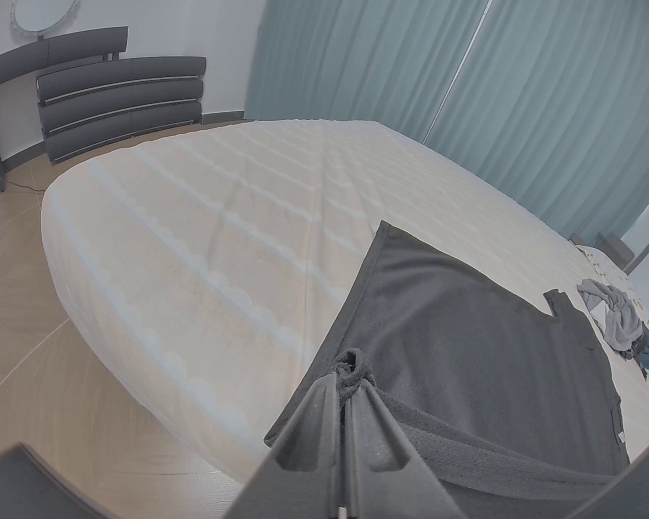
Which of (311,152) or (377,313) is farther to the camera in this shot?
(311,152)

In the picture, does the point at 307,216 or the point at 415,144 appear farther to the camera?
the point at 415,144

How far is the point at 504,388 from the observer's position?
0.606 feet

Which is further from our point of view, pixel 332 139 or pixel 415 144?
pixel 415 144

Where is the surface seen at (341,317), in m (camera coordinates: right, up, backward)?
(0.016, -0.054, -0.210)

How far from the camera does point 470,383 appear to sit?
18.3cm

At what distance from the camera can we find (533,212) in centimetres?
122.1

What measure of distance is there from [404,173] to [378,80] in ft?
4.027

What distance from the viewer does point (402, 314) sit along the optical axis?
22.4 cm

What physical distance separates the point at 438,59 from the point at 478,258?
1.516 meters

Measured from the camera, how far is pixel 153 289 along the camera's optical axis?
0.177m

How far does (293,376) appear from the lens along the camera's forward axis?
0.163 meters

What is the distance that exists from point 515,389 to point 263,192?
41.5 cm

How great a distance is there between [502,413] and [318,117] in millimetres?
1968

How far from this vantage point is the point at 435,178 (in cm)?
67.4

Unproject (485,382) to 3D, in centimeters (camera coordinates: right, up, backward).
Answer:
(16.5, -12.7, -18.7)

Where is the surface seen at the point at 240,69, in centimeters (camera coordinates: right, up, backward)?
(-77.1, 168.1, -163.5)

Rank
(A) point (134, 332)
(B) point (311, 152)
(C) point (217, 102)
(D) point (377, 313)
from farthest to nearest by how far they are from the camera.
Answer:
(C) point (217, 102)
(B) point (311, 152)
(D) point (377, 313)
(A) point (134, 332)

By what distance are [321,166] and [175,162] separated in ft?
0.883

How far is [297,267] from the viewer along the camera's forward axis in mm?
243

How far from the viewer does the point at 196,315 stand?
6.87 inches

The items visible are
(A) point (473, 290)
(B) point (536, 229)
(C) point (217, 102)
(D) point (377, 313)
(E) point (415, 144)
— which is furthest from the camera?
(C) point (217, 102)

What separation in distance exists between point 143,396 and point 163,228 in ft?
0.565
